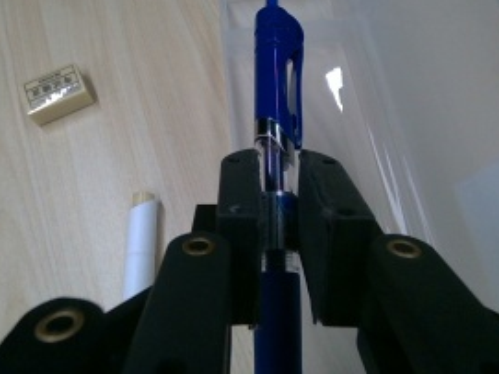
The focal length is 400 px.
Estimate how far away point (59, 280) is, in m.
0.178
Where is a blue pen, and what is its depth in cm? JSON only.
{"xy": [278, 30], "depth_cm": 11.7}
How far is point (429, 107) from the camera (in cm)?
16.4
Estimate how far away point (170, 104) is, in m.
0.216
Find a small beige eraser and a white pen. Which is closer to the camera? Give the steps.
Small beige eraser: at (58, 94), depth: about 20.7 cm
White pen: at (140, 231), depth: about 17.5 cm
Depths: 17.5 < 20.7
Closer: white pen
